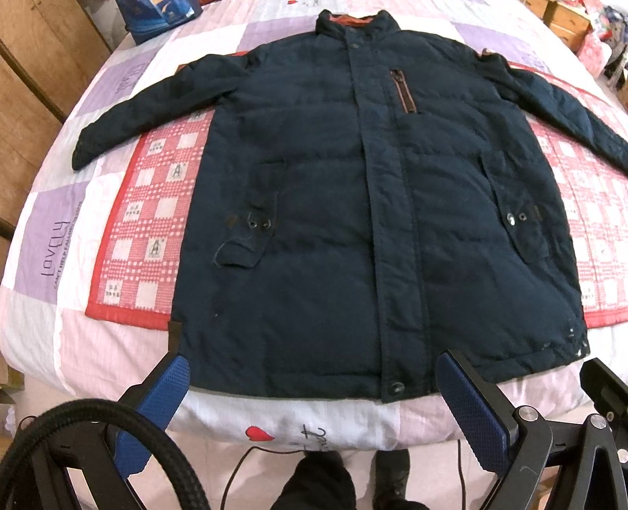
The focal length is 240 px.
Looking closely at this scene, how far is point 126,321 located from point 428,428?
496 mm

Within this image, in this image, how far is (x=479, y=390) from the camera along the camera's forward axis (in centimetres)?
6.5

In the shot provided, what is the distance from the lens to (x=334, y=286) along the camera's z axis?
30.7 cm

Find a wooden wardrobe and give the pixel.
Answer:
(28,98)

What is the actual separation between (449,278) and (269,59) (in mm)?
606

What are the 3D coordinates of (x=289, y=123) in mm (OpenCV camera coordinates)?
(-36, -224, 366)

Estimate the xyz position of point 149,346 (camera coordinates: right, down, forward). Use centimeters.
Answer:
(-26.2, 13.8, 33.4)

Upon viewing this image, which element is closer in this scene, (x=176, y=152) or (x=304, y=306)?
(x=304, y=306)

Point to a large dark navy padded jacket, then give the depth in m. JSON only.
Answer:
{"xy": [326, 204], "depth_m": 0.326}

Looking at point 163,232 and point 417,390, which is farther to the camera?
point 163,232

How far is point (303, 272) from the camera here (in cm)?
32.0

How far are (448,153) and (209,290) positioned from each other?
39.8cm

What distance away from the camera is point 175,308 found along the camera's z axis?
324 millimetres

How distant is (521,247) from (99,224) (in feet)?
2.519

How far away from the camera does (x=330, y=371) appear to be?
27.7 cm

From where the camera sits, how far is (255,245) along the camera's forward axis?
340mm

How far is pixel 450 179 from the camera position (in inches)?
11.89

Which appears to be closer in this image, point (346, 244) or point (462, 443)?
point (346, 244)

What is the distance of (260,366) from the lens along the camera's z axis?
288 mm
